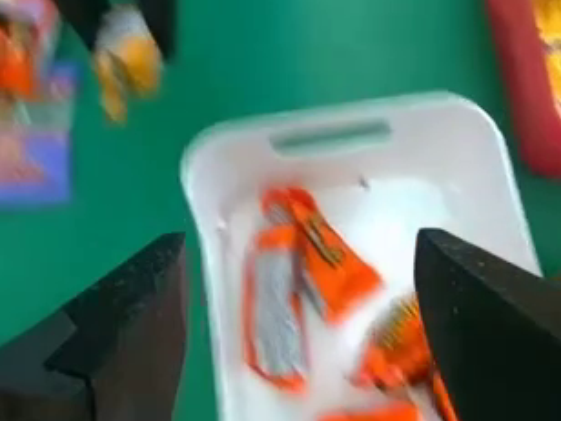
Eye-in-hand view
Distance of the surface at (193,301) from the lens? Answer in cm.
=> 32.2 centimeters
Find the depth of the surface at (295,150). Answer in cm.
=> 28.9 centimeters
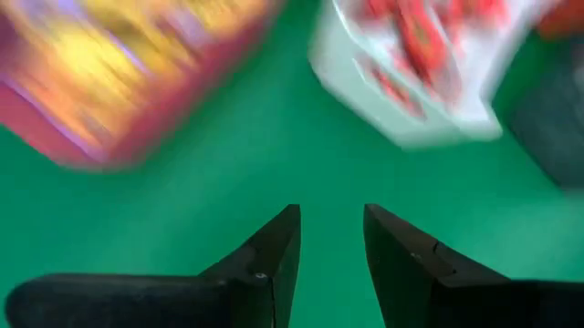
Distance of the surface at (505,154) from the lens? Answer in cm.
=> 29.7 centimeters
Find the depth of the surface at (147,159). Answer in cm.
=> 21.4 centimeters
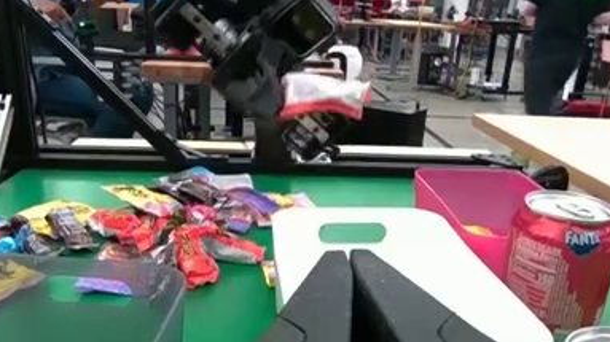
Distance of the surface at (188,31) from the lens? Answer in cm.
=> 40.7 centimeters
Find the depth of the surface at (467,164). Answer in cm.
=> 84.6 centimeters
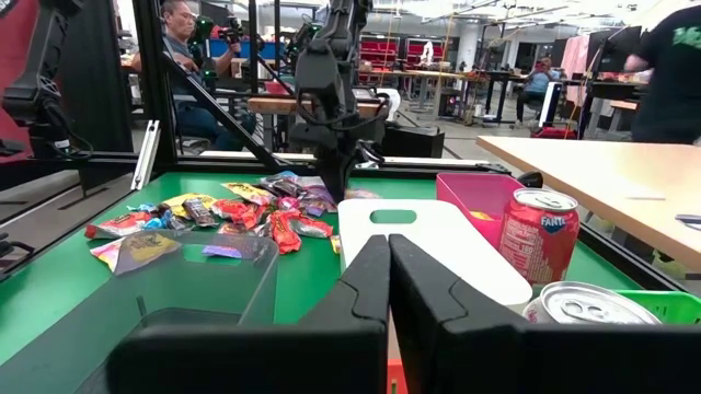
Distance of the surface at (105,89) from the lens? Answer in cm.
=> 257.5 centimeters
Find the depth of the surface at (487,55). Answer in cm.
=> 449.1 centimeters
